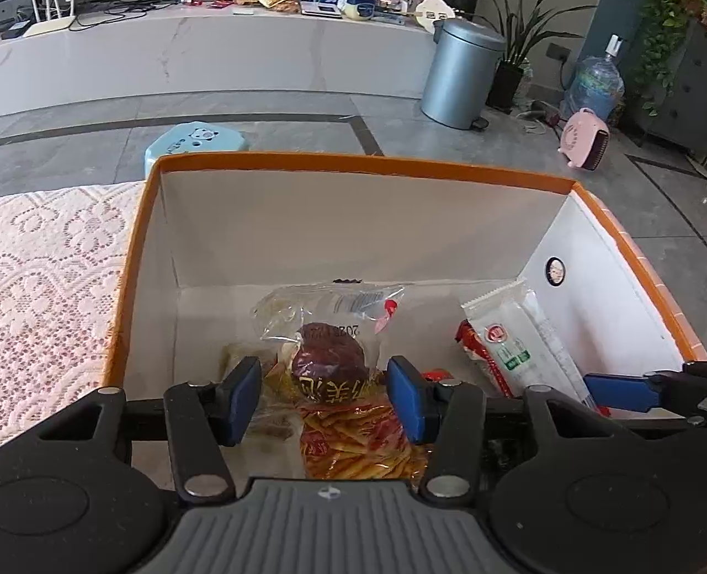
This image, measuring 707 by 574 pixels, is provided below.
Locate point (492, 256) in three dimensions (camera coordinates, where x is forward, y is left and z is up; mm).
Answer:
(318, -112, 24)

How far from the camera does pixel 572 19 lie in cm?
161.0

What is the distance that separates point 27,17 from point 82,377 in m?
1.69

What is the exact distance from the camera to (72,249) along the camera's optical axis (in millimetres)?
282

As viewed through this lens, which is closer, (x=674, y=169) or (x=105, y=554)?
(x=105, y=554)

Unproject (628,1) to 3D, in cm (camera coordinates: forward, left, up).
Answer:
(147.3, -156.7, 153.4)

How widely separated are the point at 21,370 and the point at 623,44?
274.3 cm

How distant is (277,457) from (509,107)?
6.331 feet

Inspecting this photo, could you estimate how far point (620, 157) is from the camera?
1.76 meters

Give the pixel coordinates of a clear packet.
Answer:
(327, 341)

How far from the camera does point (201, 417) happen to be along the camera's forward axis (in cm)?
8.4

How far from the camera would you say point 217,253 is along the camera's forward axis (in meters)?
0.26

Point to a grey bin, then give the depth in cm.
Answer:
(465, 71), 129.7 cm

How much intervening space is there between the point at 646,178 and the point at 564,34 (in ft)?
2.86

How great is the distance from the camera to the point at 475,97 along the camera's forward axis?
1383 millimetres

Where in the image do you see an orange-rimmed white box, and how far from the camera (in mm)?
(366,163), 230 mm

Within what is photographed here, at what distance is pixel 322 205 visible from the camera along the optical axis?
247 millimetres

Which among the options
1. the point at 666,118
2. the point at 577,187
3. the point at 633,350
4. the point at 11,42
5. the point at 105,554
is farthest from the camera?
the point at 666,118

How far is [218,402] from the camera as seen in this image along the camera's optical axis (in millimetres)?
103

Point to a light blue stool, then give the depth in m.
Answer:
[200,140], 0.855 m

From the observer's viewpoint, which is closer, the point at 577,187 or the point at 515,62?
the point at 577,187
